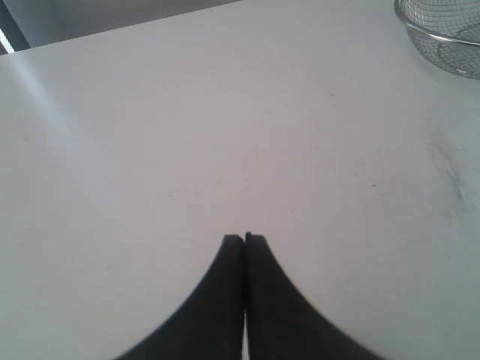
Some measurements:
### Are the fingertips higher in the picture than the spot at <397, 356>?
Yes.

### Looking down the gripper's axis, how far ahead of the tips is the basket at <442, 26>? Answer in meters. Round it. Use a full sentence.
In the pointing direction, the distance still to close between the jaws and the basket at <442, 26> is 0.36m.

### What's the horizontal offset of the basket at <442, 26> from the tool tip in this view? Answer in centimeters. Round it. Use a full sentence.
Lining my fingers up with the basket at <442, 26> takes a sideways move of 23cm right.

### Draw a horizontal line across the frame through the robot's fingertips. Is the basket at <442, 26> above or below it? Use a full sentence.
The basket at <442, 26> appears above the robot's fingertips in the frame.

